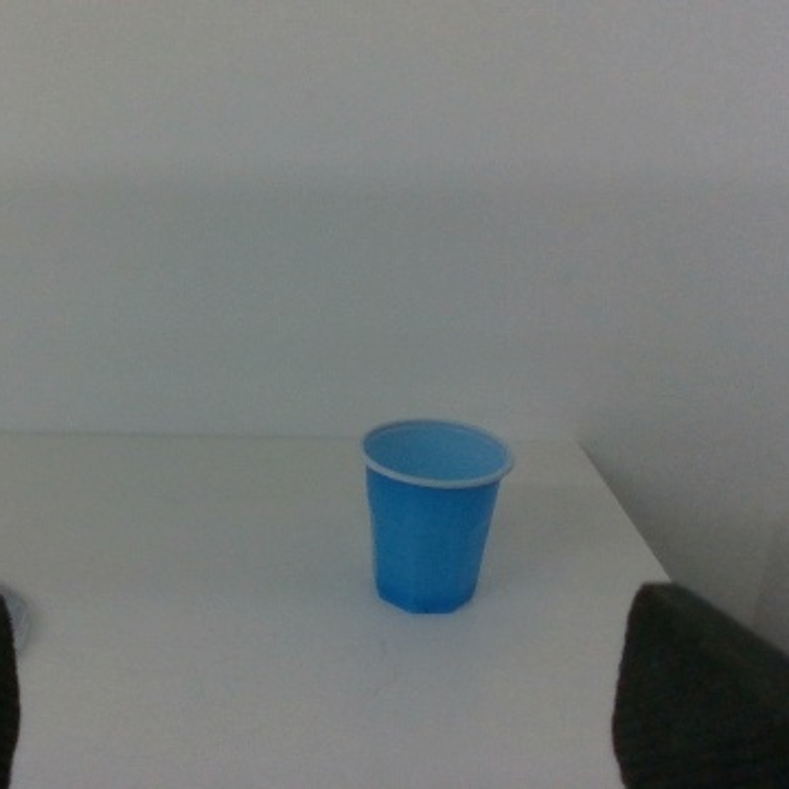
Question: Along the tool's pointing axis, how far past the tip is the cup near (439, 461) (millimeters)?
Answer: approximately 354 mm

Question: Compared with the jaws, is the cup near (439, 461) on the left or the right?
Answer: right

